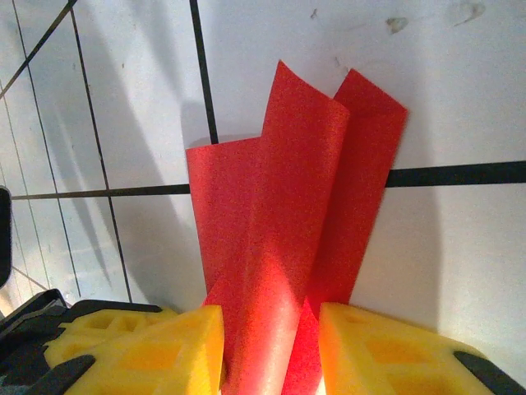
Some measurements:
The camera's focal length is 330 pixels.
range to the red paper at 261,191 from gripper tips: 0.038m
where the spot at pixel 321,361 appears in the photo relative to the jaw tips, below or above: below
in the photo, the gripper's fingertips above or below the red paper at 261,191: below
